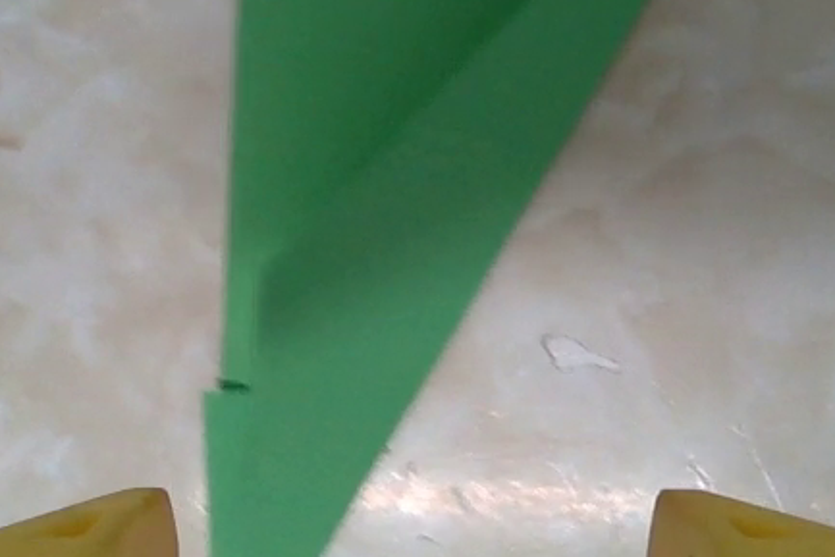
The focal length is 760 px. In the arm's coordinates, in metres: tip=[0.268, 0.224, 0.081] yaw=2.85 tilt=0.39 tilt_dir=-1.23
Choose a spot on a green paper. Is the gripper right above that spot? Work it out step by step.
Green paper: at (429, 49)
Going straight down, the gripper lands at: (490, 359)
Gap right in the picture ≈ -0.014 m
Gap up in the picture ≈ 0.066 m
Picture right, in the arm's axes = (cos(yaw), sin(yaw)) = (cos(2.85), sin(2.85)) = (-0.958, 0.287)
Picture up, in the arm's axes = (-sin(yaw), cos(yaw)) = (-0.287, -0.958)
Move = gap right × picture right + gap up × picture up = -0.014 × (-0.958, 0.287) + 0.066 × (-0.287, -0.958) = (-0.006, -0.067) m
Goal = tip + move = (0.268, 0.224) + (-0.006, -0.067) = (0.262, 0.157) m
Distance to move = √((-0.006)² + (-0.067)²) = 0.067 m
Lined up (within 0.02 m)? 0.067 ≥ 0.02, so no
